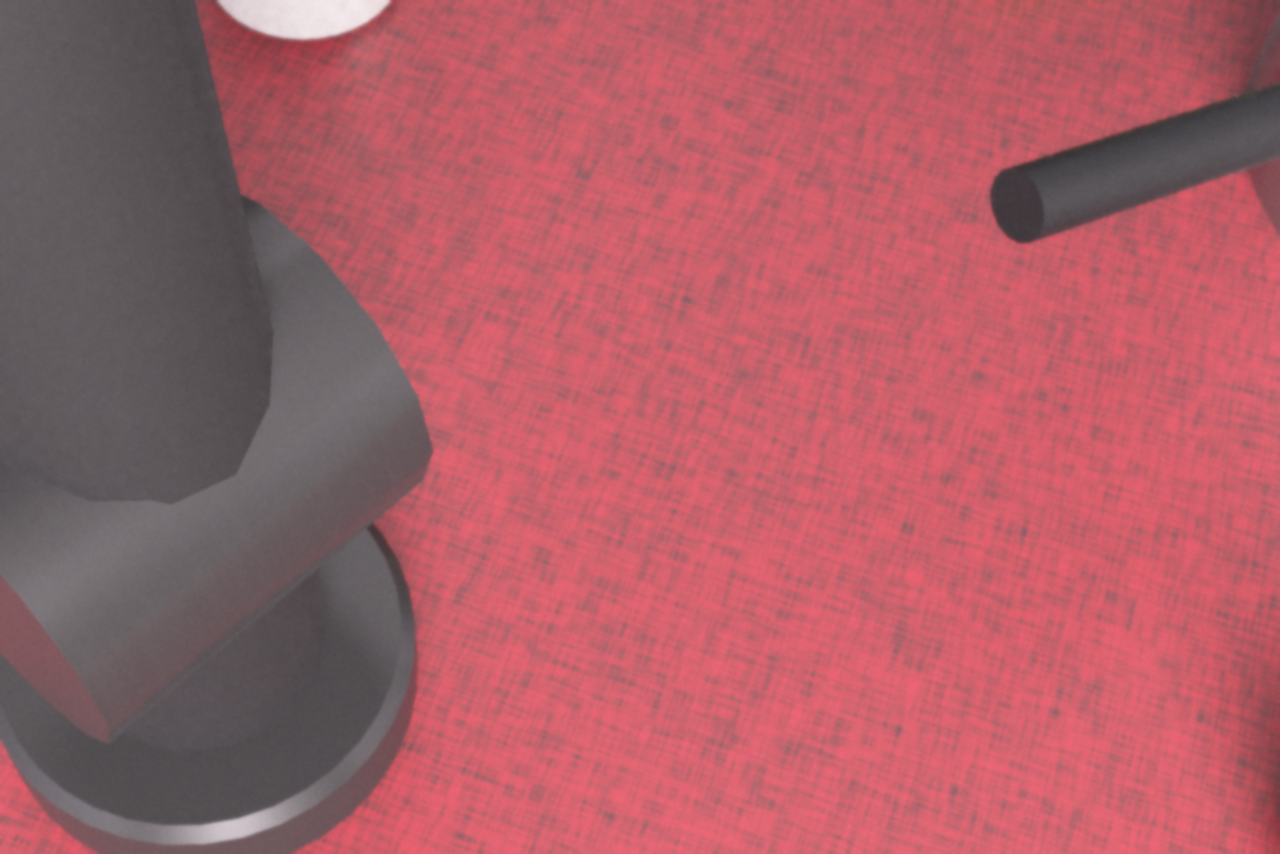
**Question:** What's the distance from my viewpoint to the surface at (1078, 194)? (in cm) Number only.
**Answer:** 53.8

**Question:** What's the distance from my viewpoint to the surface at (1193, 177)? (in cm) Number only.
**Answer:** 56.2

**Question:** What's the distance from my viewpoint to the surface at (33, 734)? (in cm) Number only.
**Answer:** 54.7

**Question:** What's the distance from my viewpoint to the surface at (57, 794)? (in cm) Number only.
**Answer:** 54.0

